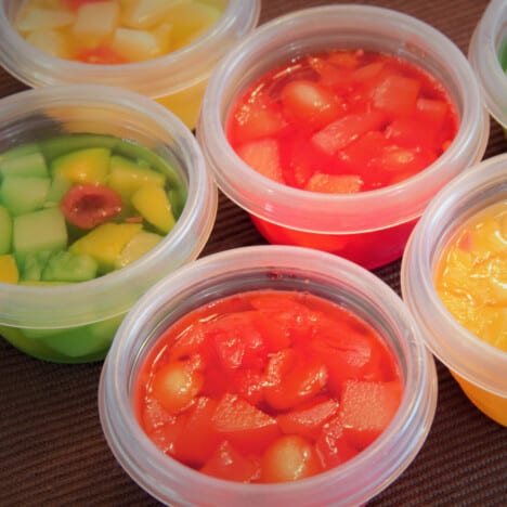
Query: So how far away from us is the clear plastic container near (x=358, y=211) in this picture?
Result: Approx. 389 millimeters
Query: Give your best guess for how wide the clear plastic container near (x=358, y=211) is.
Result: Approx. 84 millimeters
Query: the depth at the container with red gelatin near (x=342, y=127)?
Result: Approx. 417 millimeters
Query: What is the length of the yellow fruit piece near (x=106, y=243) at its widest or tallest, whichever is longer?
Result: Approx. 23 millimeters
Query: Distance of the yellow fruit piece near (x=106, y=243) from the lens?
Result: Approx. 399 millimeters
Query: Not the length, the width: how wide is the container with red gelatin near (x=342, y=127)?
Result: Approx. 92 millimeters
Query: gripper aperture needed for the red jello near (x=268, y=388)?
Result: Approx. 76 millimeters
